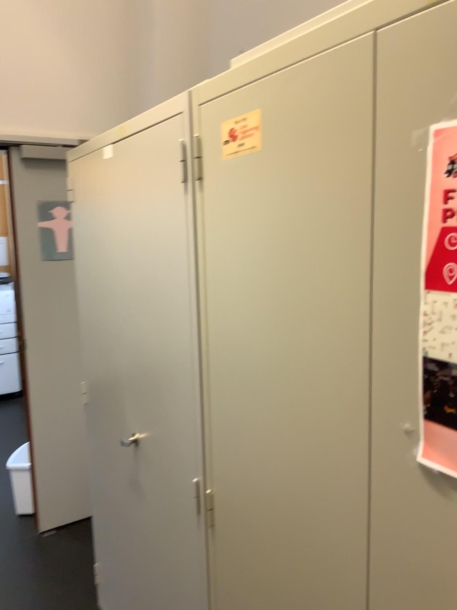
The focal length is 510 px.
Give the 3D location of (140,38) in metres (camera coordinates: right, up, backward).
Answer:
(-0.44, 1.32, -2.56)

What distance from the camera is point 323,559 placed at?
2.80 ft

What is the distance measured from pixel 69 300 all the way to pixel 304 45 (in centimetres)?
215

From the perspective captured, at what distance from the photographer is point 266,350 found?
0.93 meters

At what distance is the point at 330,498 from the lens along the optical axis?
822mm

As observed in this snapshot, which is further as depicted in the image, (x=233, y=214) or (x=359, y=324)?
(x=233, y=214)

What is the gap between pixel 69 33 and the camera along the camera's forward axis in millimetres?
2512

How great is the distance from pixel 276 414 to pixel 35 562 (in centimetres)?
213

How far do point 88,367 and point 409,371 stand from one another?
1598 millimetres

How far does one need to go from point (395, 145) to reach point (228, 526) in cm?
87

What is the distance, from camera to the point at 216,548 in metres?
1.18

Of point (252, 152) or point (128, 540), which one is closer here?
point (252, 152)

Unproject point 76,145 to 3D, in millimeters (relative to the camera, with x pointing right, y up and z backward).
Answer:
(-754, 761, -2521)

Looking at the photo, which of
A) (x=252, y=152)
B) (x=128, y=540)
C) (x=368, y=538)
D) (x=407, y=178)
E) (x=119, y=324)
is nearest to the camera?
(x=407, y=178)

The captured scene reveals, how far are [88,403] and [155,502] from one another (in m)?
0.71

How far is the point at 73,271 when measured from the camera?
210cm

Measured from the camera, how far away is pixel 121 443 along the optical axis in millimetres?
1685

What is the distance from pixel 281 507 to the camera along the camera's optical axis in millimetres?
943

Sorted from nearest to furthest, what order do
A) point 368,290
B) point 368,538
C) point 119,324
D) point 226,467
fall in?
point 368,290, point 368,538, point 226,467, point 119,324

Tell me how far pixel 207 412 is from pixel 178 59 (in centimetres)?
196

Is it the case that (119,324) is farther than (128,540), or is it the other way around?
(128,540)

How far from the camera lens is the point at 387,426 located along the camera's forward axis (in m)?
0.70

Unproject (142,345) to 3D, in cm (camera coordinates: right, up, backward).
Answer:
(-24, -13, -143)
